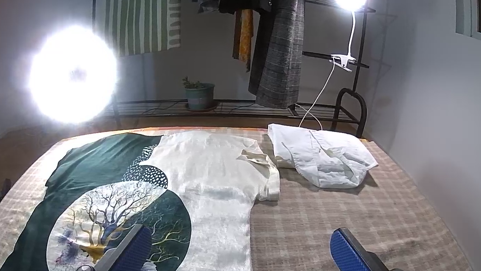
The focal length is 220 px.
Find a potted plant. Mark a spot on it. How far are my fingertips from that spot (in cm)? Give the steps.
Where the fingertips would meet: pixel (241, 223), depth ≈ 12.9 cm
Potted plant: pixel (199, 92), depth ≈ 98.6 cm
Ahead = object depth − fingertip depth = 98.6 − 12.9 = 85.7 cm
Right of the fingertips ≈ -19.2 cm
Down from the fingertips ≈ -37.3 cm
Straight-line distance = √(ahead² + right² + down²) = √(85.7² + (-19.2)² + (-37.3)²) = 95.4 cm
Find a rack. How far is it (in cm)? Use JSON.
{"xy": [148, 105], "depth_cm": 115.1}
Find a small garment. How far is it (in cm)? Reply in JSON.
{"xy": [330, 159], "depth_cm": 48.4}
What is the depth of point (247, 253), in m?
0.295
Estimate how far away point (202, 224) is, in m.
0.339
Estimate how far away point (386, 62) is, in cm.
107.5
